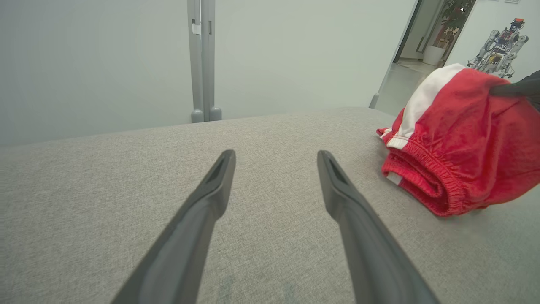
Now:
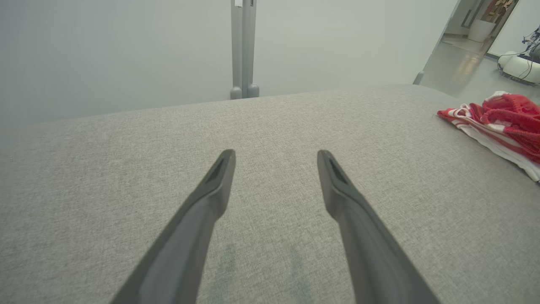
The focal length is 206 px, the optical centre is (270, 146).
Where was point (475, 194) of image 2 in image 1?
[398, 211]
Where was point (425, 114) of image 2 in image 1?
[363, 135]
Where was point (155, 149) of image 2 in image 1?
[83, 179]
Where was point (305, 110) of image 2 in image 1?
[250, 135]
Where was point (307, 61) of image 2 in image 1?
[268, 84]
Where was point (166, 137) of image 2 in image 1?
[98, 166]
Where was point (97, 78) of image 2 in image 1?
[47, 102]
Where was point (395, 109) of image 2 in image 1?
[337, 131]
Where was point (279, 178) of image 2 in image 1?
hidden
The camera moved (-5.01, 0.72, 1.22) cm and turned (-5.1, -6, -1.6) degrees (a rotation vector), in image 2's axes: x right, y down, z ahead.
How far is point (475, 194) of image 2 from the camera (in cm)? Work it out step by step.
Same point in image 1: (398, 211)
Lens distortion: too large to triangulate
Estimated depth ≈ 21.2 cm
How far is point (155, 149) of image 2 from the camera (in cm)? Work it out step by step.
Same point in image 1: (83, 179)
Lens distortion: too large to triangulate
Estimated depth ≈ 21.2 cm
